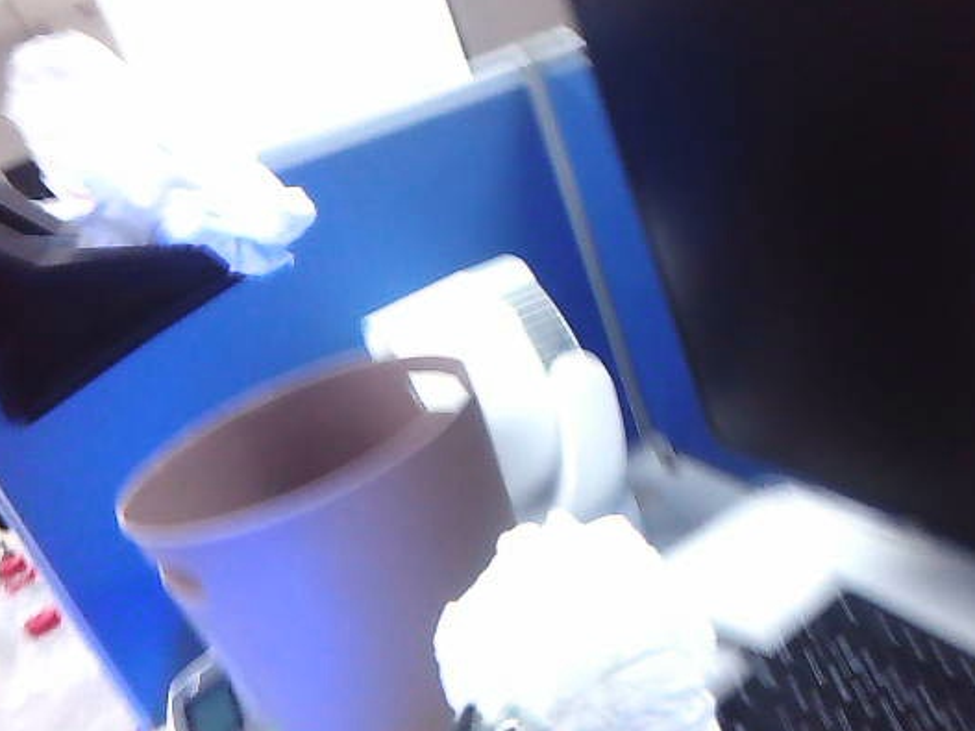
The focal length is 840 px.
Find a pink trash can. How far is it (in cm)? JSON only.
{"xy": [317, 576], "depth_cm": 39.5}
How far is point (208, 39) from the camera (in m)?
1.640
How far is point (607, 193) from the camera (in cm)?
88.1
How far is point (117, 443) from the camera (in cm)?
73.3
